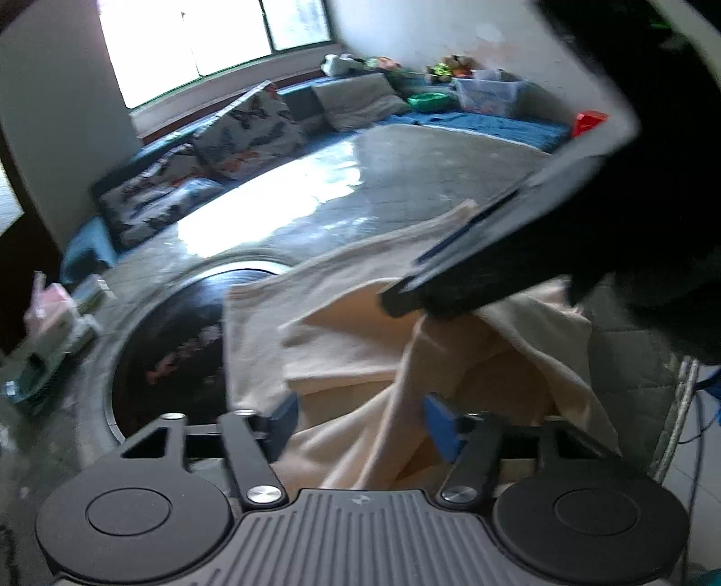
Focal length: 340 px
camera range to the spot at (x=381, y=64) ... 2153 mm.
dist the spot at (x=349, y=371) to the spot at (x=503, y=359) ... 103 mm.
camera depth of the spot at (x=503, y=359) ... 205 mm.
the spot at (x=349, y=371) camera range ... 226 mm.
the spot at (x=407, y=240) / the spot at (x=217, y=187) distance ... 1567 mm.
less depth (the spot at (x=217, y=187) vs the spot at (x=218, y=434)) ... The spot at (x=218, y=434).
distance from camera to the spot at (x=407, y=240) ... 333 mm.
camera range to the spot at (x=308, y=73) ... 2105 mm.
